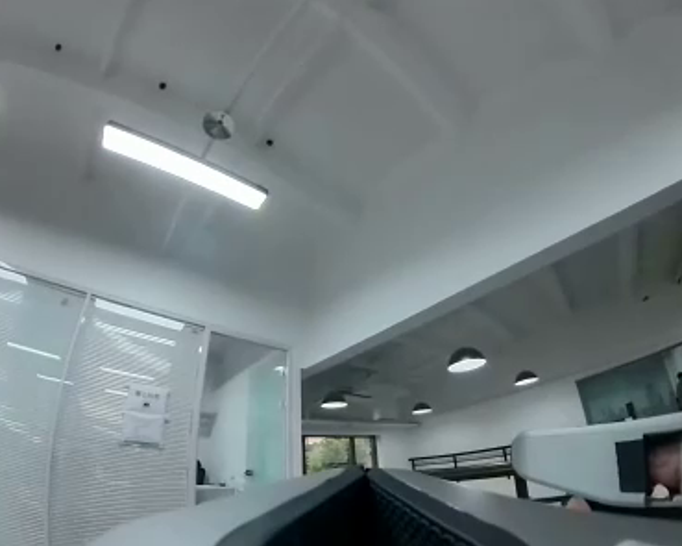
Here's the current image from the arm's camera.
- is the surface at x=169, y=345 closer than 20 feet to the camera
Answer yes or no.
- Yes
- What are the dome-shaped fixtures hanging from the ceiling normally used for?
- Lighting the room
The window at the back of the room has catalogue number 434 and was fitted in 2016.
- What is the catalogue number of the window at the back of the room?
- 434
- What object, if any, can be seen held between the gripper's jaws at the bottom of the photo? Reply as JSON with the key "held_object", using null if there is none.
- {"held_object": null}
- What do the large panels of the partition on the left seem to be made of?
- The partition panels seem to be made of glass.
